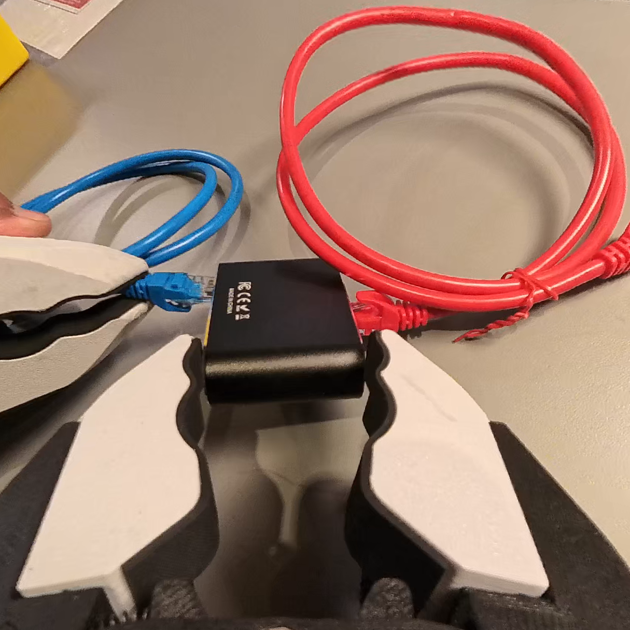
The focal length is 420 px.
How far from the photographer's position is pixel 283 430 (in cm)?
16.9

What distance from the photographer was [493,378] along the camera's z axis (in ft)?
0.520

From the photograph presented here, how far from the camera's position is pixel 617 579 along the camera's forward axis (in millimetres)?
60

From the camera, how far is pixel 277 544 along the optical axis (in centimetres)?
14.6

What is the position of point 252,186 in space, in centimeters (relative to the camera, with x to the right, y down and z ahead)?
(-3.8, -7.0, 24.8)

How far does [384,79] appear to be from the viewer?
22.8 centimetres

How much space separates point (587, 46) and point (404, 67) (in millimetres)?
87

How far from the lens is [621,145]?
195 mm

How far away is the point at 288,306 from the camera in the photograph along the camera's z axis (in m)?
0.150

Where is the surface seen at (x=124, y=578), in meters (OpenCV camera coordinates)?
(-0.029, 0.039, 0.056)

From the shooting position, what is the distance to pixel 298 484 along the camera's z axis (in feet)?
0.512

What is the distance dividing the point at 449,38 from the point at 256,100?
0.383ft

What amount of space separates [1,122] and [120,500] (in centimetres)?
44.6

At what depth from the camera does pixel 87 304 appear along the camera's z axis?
23.0 centimetres

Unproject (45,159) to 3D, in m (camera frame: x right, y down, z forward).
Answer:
(-0.210, -0.116, 0.328)

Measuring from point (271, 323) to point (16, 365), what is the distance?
104 mm
